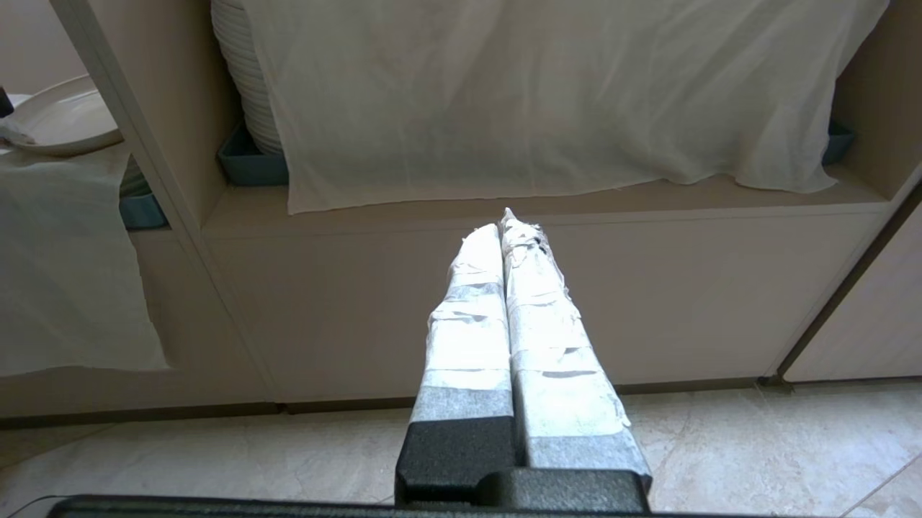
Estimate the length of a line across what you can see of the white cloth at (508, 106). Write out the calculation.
Physical size ≈ 62.4 cm
Edges: (271, 106), (830, 106)
Apparent size = 830 − 271 = 559 px
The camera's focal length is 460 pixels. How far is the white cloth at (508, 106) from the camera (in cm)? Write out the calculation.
Depth = focal length × physical size / apparent size = 460 × 62.4 / 559 = 51.3 cm
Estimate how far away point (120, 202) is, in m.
0.489
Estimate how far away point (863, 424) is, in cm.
73.2
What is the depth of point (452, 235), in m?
0.534
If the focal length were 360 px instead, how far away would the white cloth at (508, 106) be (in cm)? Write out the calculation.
Depth = focal length × physical size / apparent size = 360 × 62.4 / 559 = 40.2 cm
